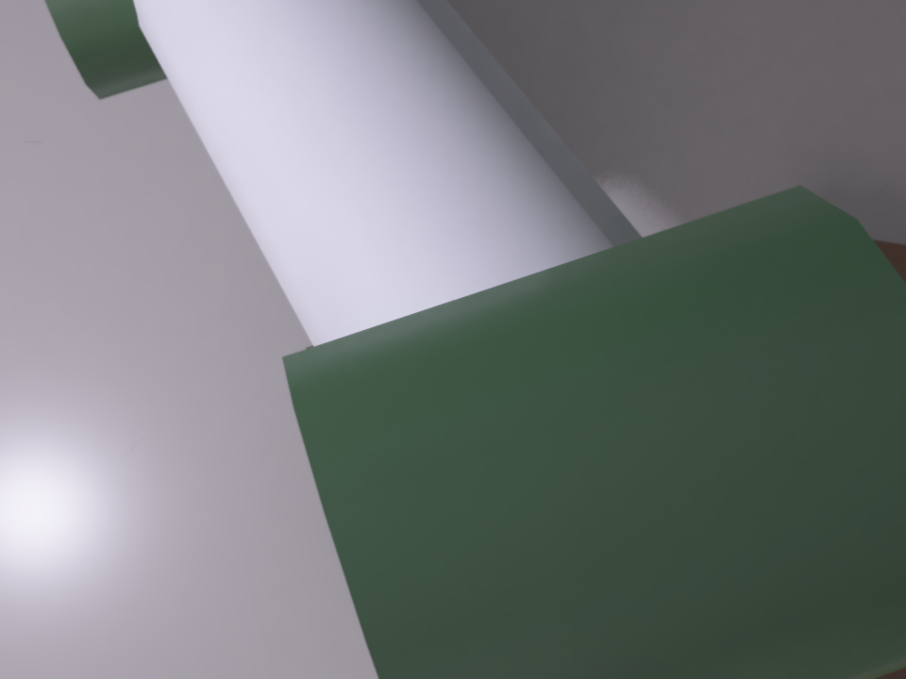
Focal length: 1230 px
### Quick check: how far is the surface at (314, 283) from the surface at (657, 338)?
approximately 74mm

### Quick check: how far is the surface at (611, 634) from the surface at (877, 490)?
approximately 42mm

### Give me the direct distance from the surface at (813, 124) to the surface at (893, 673).
approximately 215mm

### Do you think the surface at (813, 124) or the surface at (314, 283) is closer to the camera?
the surface at (314, 283)

### Find the distance between the surface at (657, 338) and the camera.
approximately 178mm

